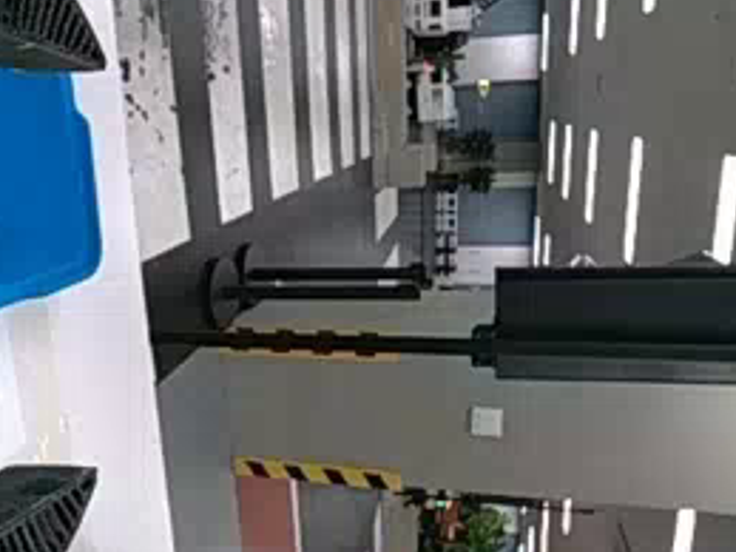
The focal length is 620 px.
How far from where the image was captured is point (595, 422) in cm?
252.3

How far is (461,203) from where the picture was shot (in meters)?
11.94

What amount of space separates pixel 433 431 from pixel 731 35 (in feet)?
11.05

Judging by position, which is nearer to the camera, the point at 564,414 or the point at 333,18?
the point at 564,414

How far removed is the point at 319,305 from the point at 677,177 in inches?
137.11

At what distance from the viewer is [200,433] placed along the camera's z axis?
8.278 feet

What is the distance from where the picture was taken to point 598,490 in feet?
8.50

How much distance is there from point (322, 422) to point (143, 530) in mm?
2105

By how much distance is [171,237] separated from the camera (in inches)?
89.66

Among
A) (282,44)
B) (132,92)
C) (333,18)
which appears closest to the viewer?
(132,92)

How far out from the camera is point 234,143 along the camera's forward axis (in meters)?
2.88

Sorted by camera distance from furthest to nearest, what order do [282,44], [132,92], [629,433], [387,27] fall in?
[387,27]
[282,44]
[629,433]
[132,92]

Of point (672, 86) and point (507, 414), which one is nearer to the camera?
point (507, 414)

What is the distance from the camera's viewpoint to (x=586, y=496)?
260.9cm

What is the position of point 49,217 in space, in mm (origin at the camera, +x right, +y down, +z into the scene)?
(-239, -44, 445)

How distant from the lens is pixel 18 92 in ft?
1.40

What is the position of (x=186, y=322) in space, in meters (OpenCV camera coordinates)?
(-0.730, 0.188, 2.412)

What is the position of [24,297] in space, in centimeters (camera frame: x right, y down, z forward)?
(-22.6, 1.4, 38.7)

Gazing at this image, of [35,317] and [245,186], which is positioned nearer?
[35,317]

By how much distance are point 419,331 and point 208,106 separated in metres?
1.32

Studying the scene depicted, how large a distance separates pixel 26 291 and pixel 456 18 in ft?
33.05

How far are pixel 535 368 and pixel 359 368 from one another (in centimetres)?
97.9

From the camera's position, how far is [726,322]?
1675mm
